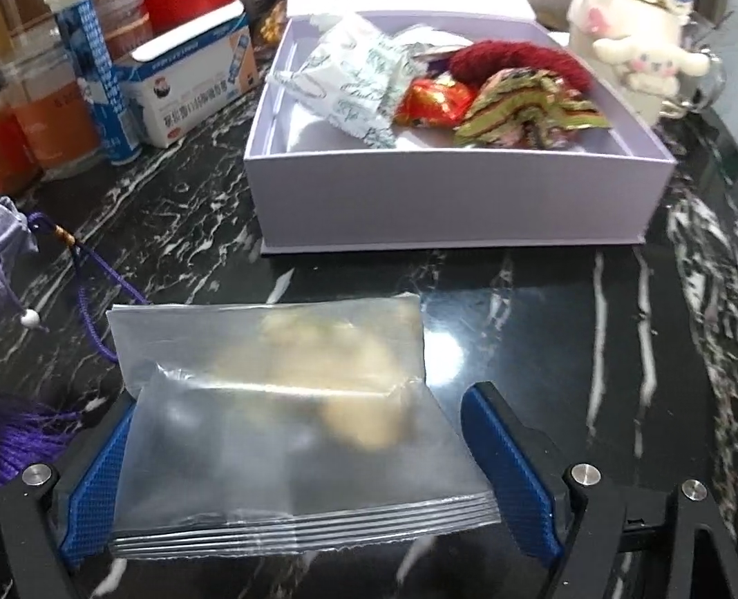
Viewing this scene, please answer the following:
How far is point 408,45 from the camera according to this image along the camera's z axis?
26.7cm

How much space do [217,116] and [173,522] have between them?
31.0cm

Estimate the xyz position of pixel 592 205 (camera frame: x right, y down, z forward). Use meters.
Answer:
(0.116, -0.045, 0.194)

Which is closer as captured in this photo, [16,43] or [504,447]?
[504,447]

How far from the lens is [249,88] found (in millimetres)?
326

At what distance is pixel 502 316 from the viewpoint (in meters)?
0.19

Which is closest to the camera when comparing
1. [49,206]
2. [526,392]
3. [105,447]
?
[105,447]

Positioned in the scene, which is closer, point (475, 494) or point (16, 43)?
point (475, 494)

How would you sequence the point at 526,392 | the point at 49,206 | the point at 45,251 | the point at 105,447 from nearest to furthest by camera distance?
the point at 105,447
the point at 526,392
the point at 45,251
the point at 49,206

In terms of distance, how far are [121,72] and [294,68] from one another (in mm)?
135

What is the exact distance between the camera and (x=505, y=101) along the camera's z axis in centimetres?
21.8

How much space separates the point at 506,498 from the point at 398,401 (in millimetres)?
37

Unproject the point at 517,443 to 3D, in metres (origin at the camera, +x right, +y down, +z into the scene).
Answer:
(0.034, 0.032, 0.087)

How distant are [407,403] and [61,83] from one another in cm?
30.1

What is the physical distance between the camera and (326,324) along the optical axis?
0.11 m

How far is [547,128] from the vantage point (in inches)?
8.14

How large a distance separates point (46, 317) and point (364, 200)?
184mm

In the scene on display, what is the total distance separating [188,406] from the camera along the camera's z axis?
101 millimetres

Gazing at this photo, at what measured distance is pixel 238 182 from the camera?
250 mm

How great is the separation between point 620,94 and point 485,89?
4.85 inches

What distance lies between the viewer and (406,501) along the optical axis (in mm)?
89

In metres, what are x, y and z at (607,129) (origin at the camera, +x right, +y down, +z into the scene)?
(0.160, -0.105, 0.231)

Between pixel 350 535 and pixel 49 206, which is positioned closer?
pixel 350 535
